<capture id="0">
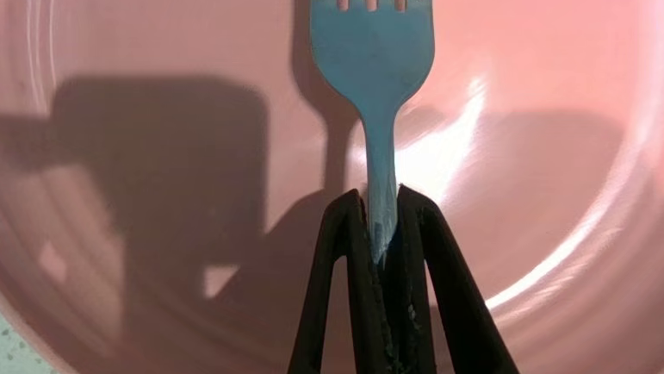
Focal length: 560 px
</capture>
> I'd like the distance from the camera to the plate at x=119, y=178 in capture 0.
13 centimetres
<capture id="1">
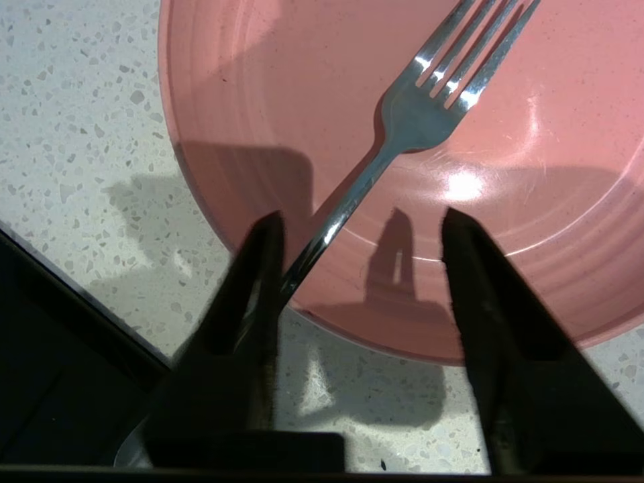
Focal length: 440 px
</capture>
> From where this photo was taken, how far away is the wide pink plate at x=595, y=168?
15 centimetres
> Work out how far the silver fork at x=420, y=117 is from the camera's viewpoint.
15 centimetres
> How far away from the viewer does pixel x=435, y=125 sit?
15 centimetres
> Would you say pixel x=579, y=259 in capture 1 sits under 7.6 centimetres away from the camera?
no
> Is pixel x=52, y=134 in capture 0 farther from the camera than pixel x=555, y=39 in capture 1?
no
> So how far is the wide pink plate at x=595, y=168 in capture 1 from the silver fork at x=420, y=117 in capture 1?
6 centimetres
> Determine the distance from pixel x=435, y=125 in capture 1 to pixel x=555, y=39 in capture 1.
5 centimetres
